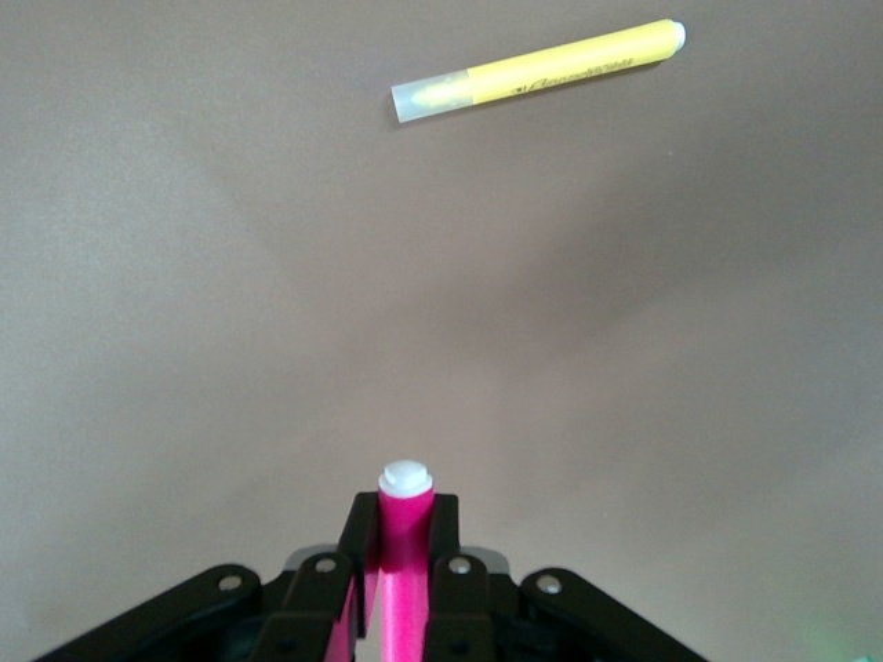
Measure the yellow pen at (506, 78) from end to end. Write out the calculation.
Physical size ≈ 13.0 cm
Edges: (395, 106), (684, 34)
Apparent size = √((684 - 395)² + (106 - 34)²) = 298 px
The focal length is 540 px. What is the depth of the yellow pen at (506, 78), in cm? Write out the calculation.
Depth = focal length · physical size / apparent size = 540 · 13.0 / 298 = 23.6 cm
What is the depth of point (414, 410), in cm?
30.3
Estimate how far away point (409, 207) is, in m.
0.262
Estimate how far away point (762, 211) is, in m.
0.275
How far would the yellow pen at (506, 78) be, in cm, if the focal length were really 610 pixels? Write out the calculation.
Depth = focal length · physical size / apparent size = 610 · 13.0 / 298 = 26.6 cm
